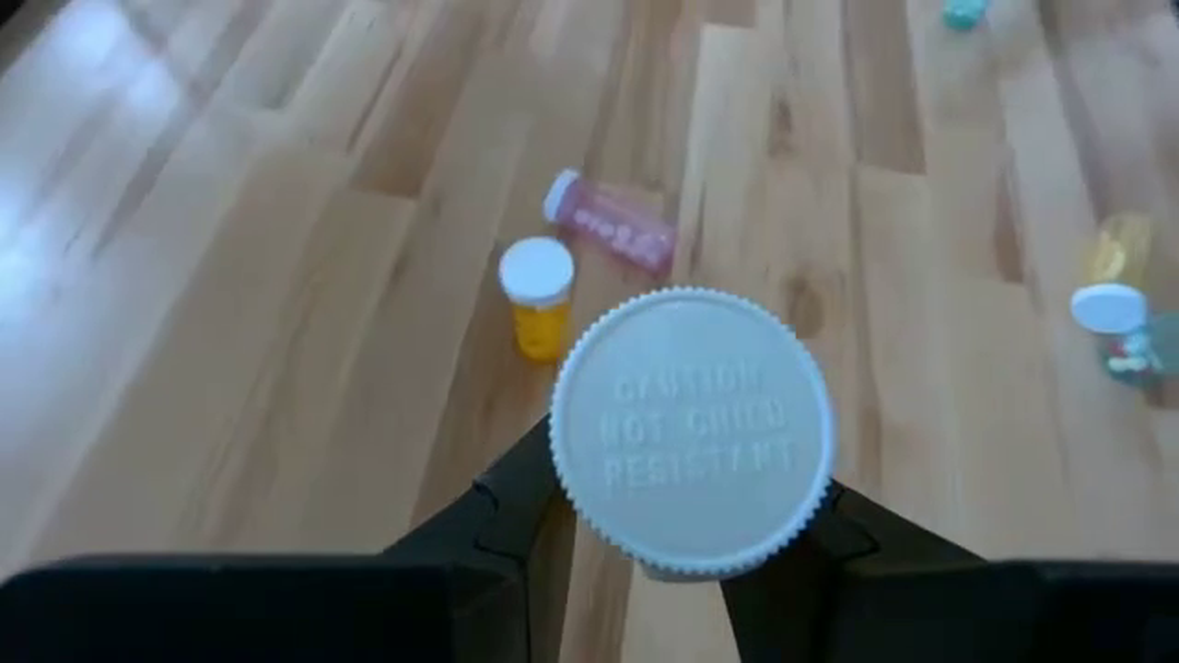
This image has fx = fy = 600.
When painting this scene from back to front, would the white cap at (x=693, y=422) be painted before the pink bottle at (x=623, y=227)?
no
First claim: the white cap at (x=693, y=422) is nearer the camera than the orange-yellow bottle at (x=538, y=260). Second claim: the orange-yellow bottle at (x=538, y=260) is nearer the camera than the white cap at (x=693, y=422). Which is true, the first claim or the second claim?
the first claim
